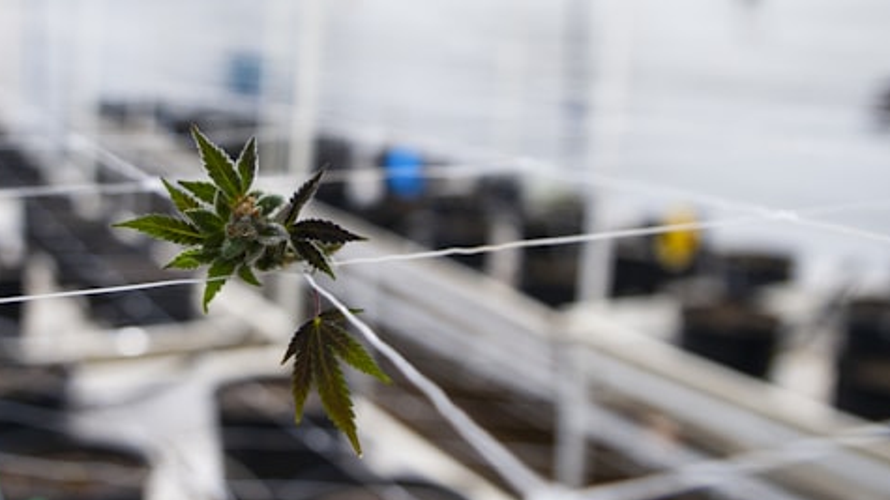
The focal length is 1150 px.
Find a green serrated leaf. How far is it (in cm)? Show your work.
Position in the image: (323, 373)
Endpoints: (306, 321), (355, 452)
Span in the image = √((355 - 306)² + (452 - 321)²) = 140 px
Physical span ≈ 6.6 cm
Depth = focal length · physical span / span in the image = 1150 · 6.6 / 140 = 54.2 cm
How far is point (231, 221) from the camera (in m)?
0.558
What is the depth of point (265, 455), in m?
1.501
